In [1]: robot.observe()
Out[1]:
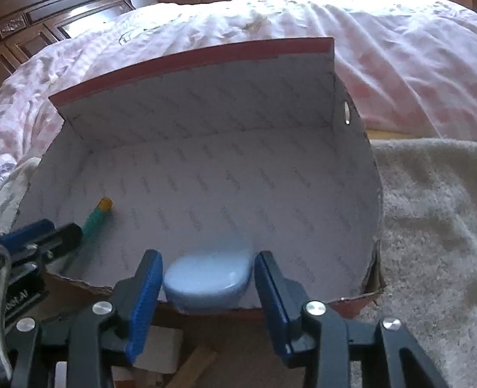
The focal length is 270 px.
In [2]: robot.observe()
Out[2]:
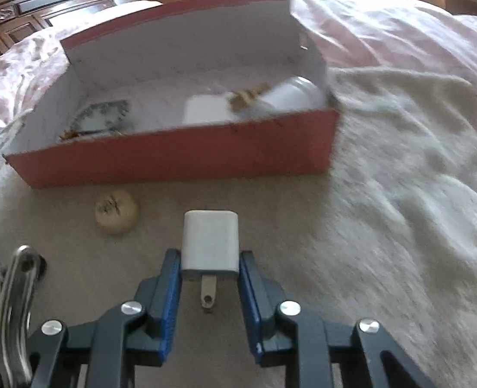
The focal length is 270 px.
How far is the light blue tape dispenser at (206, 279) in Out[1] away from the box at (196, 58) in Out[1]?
~0.158 metres.
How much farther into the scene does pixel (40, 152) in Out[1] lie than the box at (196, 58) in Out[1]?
~0.158 metres.
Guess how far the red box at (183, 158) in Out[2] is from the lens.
~0.165 metres.
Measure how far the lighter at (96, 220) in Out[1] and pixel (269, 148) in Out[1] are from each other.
~0.161 metres.
